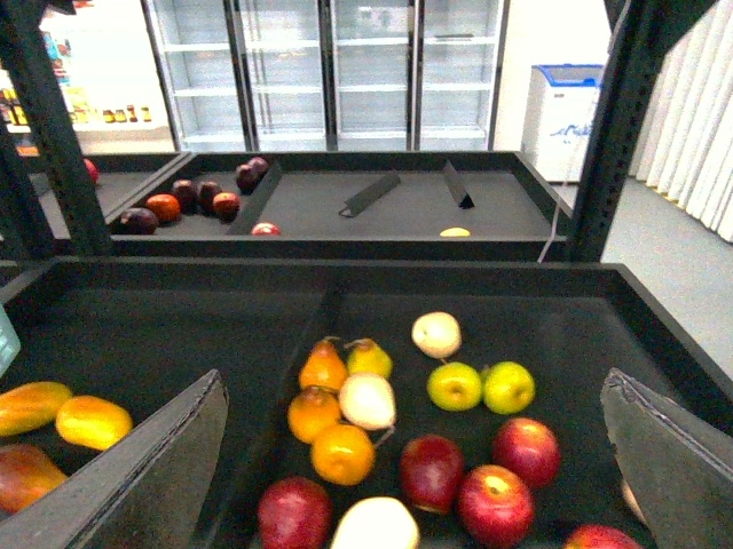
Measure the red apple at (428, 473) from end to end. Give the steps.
Physical size ≈ 8.2 cm
Edges: (418, 506), (441, 437)
Apparent size = √((441 − 418)² + (506 − 437)²) = 73 px
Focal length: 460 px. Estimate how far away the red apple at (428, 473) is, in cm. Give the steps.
Distance from the camera = focal length × physical size / apparent size = 460 × 8.2 / 73 = 51.7 cm
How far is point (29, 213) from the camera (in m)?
0.918
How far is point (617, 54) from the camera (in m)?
0.702
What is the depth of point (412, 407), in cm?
67.5
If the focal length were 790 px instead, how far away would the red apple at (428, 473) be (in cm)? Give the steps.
Distance from the camera = focal length × physical size / apparent size = 790 × 8.2 / 73 = 88.7 cm
